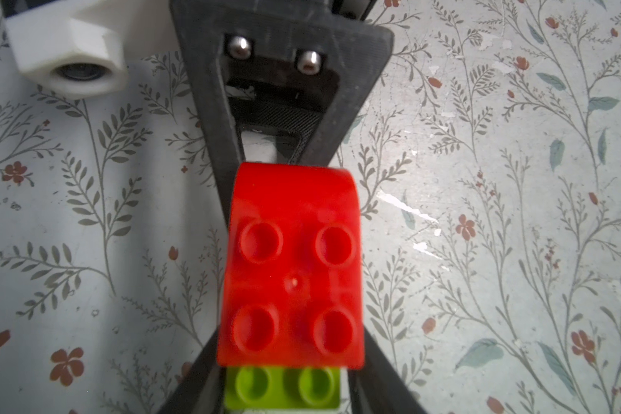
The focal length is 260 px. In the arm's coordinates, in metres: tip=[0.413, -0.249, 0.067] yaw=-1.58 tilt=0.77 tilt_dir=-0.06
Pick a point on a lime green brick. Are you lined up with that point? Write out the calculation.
Lime green brick: at (267, 387)
Where the gripper would land, going straight down: (288, 328)
Offset right in the picture ≈ -0.007 m
Offset up in the picture ≈ -0.008 m
Picture right, in the arm's axes = (cos(yaw), sin(yaw)) = (cos(-1.58), sin(-1.58)) = (-0.009, -1.000)
Picture up, in the arm's axes = (-sin(yaw), cos(yaw)) = (1.000, -0.009)
Move = offset right × picture right + offset up × picture up = -0.007 × (-0.009, -1.000) + (-0.008) × (1.000, -0.009) = (-0.008, 0.007) m
New position = tip + move = (0.413, -0.249) + (-0.008, 0.007) = (0.405, -0.242) m
Length of the move = √((-0.008)² + 0.007²) = 0.011 m
Lined up (within 0.02 m)? 0.011 < 0.02, so yes
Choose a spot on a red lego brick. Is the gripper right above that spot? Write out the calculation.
Red lego brick: at (293, 302)
Where the gripper would land, going straight down: (288, 328)
Offset right in the picture ≈ -0.001 m
Offset up in the picture ≈ 0.012 m
Picture right, in the arm's axes = (cos(yaw), sin(yaw)) = (cos(-1.58), sin(-1.58)) = (-0.009, -1.000)
Picture up, in the arm's axes = (-sin(yaw), cos(yaw)) = (1.000, -0.009)
Move = offset right × picture right + offset up × picture up = -0.001 × (-0.009, -1.000) + 0.012 × (1.000, -0.009) = (0.012, 0.001) m
New position = tip + move = (0.413, -0.249) + (0.012, 0.001) = (0.425, -0.248) m
Length of the move = √(0.012² + 0.001²) = 0.012 m
Lined up (within 0.02 m)? 0.012 < 0.02, so yes
